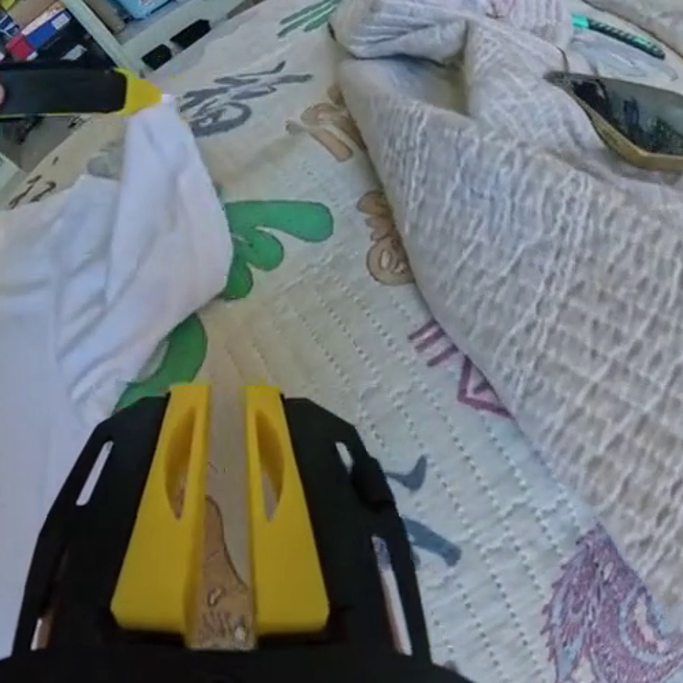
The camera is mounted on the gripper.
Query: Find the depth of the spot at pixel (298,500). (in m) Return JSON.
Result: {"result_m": 0.076}
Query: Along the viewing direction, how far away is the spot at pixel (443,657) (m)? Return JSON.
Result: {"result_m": 0.118}
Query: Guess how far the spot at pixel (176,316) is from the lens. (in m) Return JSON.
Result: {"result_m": 0.189}
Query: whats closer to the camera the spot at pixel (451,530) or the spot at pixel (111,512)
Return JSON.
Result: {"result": "spot at pixel (111,512)"}
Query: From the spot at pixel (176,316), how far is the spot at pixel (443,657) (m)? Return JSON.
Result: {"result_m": 0.201}
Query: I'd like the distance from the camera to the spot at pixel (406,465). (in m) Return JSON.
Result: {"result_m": 0.153}
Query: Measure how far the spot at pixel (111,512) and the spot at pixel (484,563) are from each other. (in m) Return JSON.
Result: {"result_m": 0.136}
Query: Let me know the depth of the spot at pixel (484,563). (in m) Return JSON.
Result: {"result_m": 0.133}
